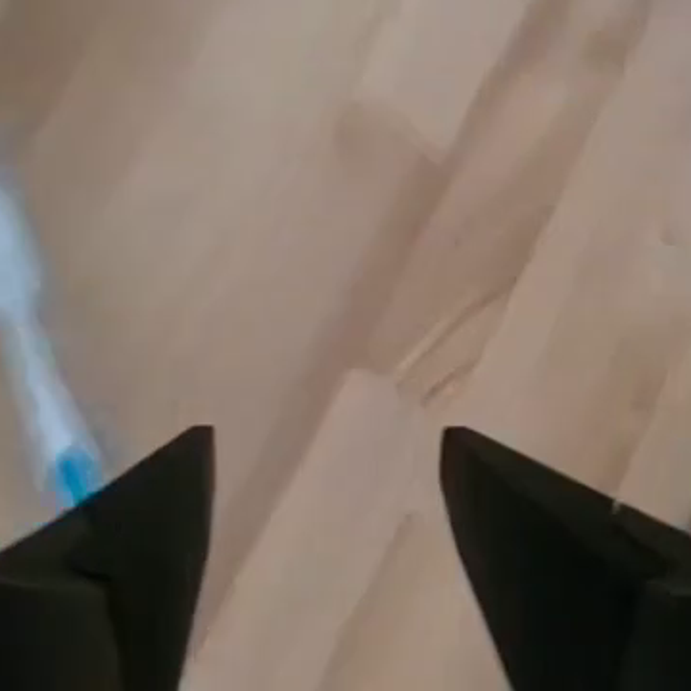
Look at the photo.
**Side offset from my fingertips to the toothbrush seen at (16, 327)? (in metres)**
Close to 0.079 metres left.

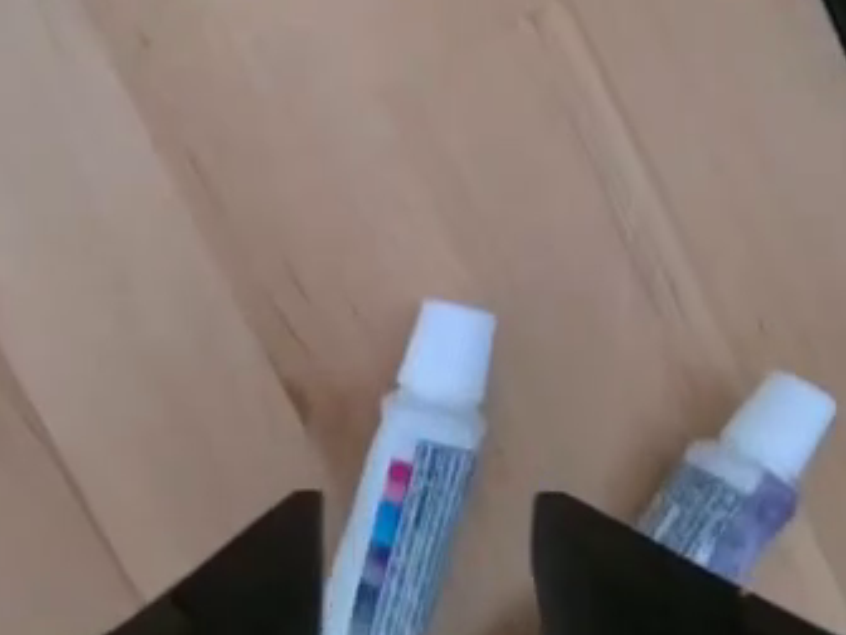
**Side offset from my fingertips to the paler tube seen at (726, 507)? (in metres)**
Close to 0.061 metres right.

